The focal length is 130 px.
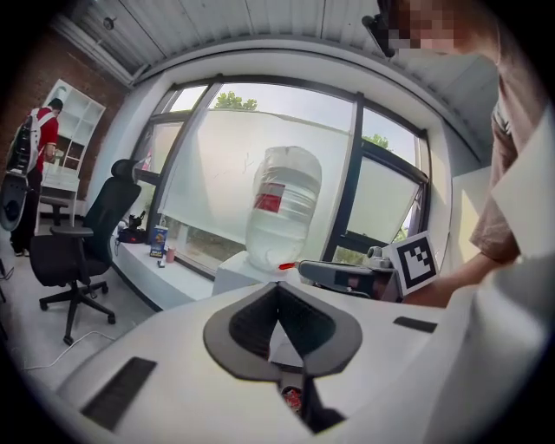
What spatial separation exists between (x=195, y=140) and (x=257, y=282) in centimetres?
149.9

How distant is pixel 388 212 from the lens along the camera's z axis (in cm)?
98.0

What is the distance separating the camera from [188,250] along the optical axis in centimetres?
112.5

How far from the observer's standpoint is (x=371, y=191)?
3.231 feet

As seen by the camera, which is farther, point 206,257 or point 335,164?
point 206,257

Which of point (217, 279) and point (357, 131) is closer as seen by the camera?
point (217, 279)

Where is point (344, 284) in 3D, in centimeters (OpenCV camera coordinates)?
(8.9, 8.6, 15.2)

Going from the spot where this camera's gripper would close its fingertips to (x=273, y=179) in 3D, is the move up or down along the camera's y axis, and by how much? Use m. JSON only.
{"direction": "up", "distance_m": 0.192}

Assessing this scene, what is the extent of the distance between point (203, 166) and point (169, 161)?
40.8 cm

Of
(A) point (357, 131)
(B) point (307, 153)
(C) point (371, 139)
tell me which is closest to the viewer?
(B) point (307, 153)

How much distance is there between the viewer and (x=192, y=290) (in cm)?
77.7

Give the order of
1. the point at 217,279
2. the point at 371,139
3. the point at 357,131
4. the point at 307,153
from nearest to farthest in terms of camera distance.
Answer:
1. the point at 217,279
2. the point at 307,153
3. the point at 357,131
4. the point at 371,139

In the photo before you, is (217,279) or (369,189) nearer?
(217,279)

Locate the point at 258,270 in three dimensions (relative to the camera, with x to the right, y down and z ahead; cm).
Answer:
(-6.8, 18.3, 45.9)

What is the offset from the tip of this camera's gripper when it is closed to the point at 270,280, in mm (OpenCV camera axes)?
(-29, 150, 305)

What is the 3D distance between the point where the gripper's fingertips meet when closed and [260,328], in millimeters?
46

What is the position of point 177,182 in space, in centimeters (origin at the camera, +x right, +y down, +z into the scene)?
(-102.5, -38.6, 112.6)

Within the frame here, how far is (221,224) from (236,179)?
1.312ft

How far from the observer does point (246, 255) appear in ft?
1.924

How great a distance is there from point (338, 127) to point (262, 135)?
71.5cm

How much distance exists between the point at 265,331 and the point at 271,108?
61.18 inches

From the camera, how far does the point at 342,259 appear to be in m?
1.027

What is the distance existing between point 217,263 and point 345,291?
117.0 centimetres

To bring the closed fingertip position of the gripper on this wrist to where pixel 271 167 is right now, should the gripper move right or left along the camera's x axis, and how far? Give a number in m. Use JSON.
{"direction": "left", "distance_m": 0.027}

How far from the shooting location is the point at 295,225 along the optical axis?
44.4 cm

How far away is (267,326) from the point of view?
0.080m

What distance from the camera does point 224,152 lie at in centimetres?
109.0
